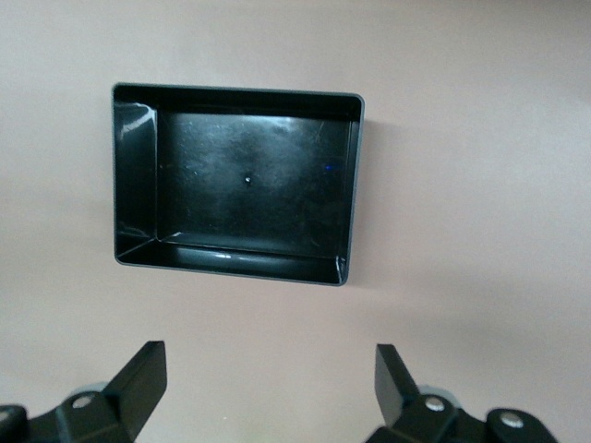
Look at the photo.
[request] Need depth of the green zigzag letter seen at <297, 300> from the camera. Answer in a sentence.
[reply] I'd need a view that shows the green zigzag letter, and this one doesn't.
[request] Can you tell how far the surface at <9, 227> is from the camera? Answer in a sentence.
[reply] I'd estimate 607 millimeters.
[request] At which pixel can you see the box, and how far away, in mm?
[reply] <249, 185>, 539 millimeters
